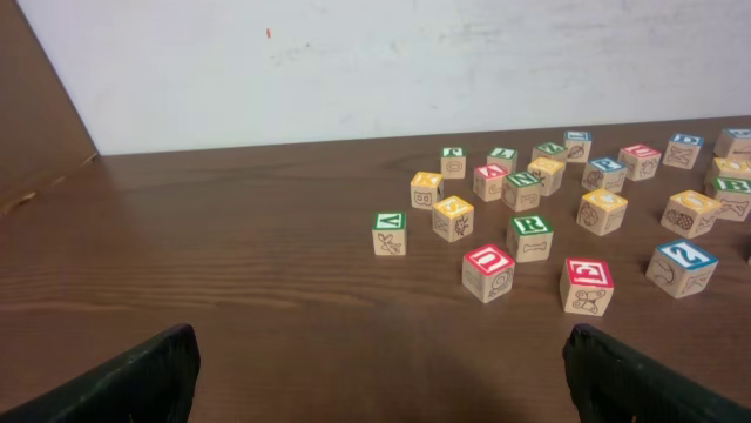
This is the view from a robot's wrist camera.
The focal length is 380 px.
Which sideways move, left or right, lines the gripper up with the blue-edged cube at pixel [682, 264]?
Right
is the gripper left of the yellow block at pixel [601, 197]? Return a boolean.
True
Which way does the yellow block at pixel [601, 197] have to go in the picture to reach the blue-edged cube at pixel [682, 264]? Up or down?
Down
Would the yellow-faced cube at pixel [692, 209] remain out of reach after the fingertips travel 21 inches straight toward it? Return a boolean.
False
